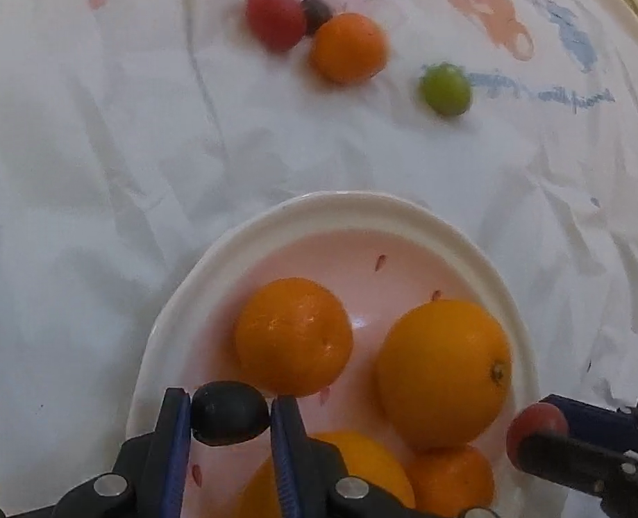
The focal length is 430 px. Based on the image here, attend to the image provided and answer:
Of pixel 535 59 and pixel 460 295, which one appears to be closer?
pixel 460 295

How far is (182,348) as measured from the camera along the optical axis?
13.6cm

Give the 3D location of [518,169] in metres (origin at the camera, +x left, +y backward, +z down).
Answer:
(-0.137, -0.264, -0.062)

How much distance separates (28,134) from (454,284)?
0.669ft

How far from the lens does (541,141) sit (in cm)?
29.5

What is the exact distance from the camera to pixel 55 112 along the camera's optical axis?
143 millimetres

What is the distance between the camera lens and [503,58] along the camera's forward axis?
304 millimetres

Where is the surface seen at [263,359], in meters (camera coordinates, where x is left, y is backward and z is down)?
(0.018, -0.141, 0.034)

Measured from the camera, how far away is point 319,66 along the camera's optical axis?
8.70 inches

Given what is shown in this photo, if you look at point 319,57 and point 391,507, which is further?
point 319,57

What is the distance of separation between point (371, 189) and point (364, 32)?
0.09m

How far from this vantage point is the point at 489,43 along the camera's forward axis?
0.30 meters

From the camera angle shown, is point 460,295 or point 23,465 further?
point 460,295

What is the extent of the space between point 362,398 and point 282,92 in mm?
152

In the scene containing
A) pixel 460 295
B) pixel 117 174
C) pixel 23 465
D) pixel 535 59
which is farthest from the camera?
pixel 535 59

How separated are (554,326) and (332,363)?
0.576 ft

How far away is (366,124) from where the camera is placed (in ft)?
0.74

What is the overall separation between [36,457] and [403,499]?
0.12 metres

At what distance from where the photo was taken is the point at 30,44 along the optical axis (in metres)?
0.14

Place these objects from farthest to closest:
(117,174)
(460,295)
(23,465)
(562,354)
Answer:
1. (562,354)
2. (460,295)
3. (117,174)
4. (23,465)

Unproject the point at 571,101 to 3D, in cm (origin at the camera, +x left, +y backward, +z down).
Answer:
(-24.6, -33.6, -15.0)

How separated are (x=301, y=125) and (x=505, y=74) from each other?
0.661ft

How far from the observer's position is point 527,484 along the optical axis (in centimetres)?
18.9
